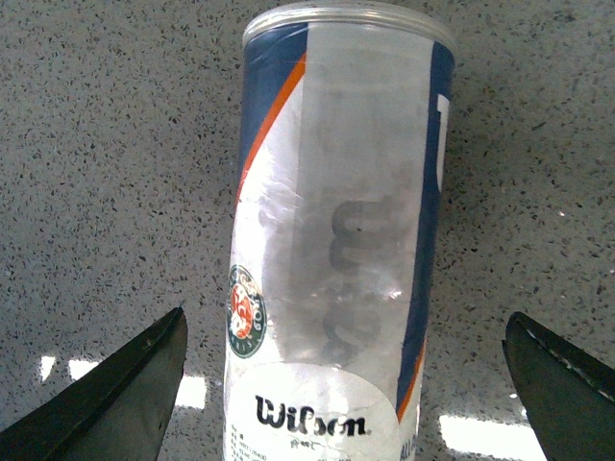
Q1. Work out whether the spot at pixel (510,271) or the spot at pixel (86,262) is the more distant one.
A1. the spot at pixel (86,262)

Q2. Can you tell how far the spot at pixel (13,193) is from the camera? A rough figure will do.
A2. 21 cm

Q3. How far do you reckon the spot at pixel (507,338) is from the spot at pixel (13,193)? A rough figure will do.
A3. 25 cm

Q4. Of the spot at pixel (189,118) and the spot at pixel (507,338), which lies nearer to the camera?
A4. the spot at pixel (507,338)

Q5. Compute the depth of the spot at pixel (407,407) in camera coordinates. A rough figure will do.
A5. 12 cm

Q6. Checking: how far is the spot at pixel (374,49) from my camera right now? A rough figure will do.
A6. 11 cm

